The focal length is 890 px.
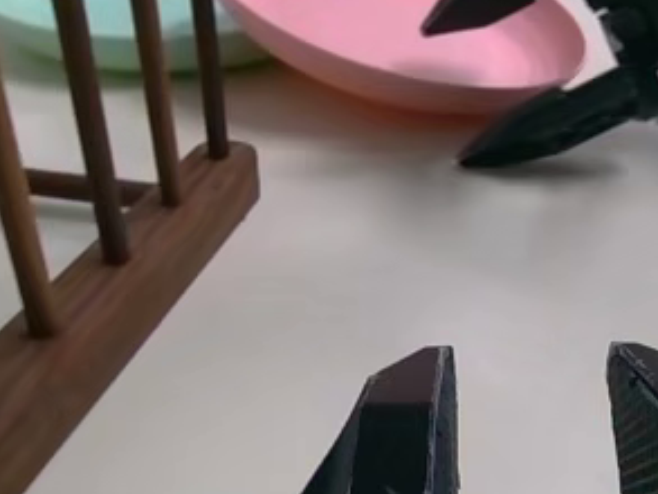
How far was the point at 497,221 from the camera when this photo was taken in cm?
33.3

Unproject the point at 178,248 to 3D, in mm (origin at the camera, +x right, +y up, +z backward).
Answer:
(-47, -1, -296)

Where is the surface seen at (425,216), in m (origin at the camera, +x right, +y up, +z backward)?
(0.037, 0.012, -0.338)

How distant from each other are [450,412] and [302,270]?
0.721 feet

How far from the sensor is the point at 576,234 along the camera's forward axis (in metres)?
0.323

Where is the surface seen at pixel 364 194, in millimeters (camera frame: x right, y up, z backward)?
(15, 21, -354)

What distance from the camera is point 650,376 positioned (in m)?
0.082

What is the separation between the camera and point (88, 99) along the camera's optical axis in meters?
0.237

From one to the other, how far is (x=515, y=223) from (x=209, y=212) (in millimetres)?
112

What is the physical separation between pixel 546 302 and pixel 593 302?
0.016 metres

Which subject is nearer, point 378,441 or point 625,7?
point 378,441

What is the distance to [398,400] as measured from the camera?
3.22 inches

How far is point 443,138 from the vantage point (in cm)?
39.5

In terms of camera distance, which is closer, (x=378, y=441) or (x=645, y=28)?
(x=378, y=441)

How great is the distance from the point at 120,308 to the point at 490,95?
199 mm

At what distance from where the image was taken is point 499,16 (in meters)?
0.393

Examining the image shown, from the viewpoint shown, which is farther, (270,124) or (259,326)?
(270,124)

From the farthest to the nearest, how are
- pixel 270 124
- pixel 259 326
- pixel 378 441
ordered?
pixel 270 124 → pixel 259 326 → pixel 378 441

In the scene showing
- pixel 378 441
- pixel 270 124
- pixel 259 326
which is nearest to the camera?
pixel 378 441

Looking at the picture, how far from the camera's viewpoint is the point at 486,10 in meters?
0.391

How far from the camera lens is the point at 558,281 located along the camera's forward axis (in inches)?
11.73

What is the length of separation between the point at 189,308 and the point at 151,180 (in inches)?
3.49

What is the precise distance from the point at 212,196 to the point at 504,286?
106mm
